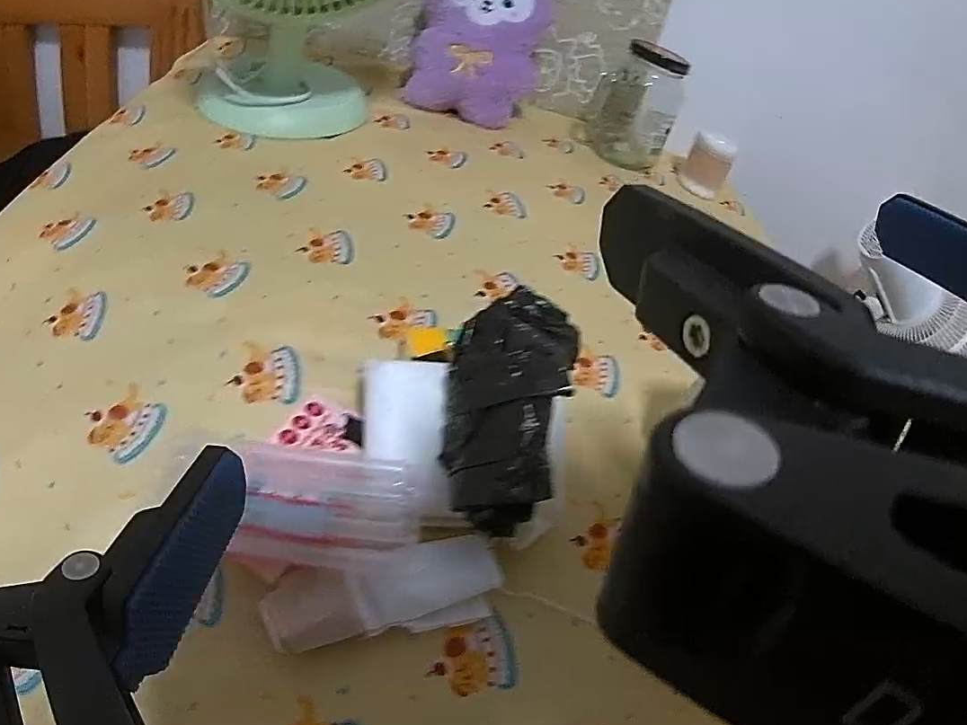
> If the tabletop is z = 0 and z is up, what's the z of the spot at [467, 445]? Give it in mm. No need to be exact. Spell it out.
Forty-seven millimetres.
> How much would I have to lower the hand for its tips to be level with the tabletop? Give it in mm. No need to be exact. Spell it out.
One hundred nine millimetres.
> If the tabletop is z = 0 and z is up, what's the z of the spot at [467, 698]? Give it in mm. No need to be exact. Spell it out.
Zero millimetres.
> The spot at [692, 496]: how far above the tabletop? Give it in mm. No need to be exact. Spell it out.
One hundred ninety-three millimetres.
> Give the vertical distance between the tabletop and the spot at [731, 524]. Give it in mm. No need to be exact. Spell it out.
One hundred ninety-three millimetres.
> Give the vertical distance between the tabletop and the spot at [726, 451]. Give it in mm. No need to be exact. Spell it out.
One hundred ninety-four millimetres.
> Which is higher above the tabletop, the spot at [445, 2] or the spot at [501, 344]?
The spot at [445, 2].
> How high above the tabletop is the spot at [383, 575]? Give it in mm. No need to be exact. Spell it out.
Twenty-one millimetres.
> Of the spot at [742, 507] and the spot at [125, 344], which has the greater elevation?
The spot at [742, 507].
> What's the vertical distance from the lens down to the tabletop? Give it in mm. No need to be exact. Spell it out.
Two hundred seventeen millimetres.
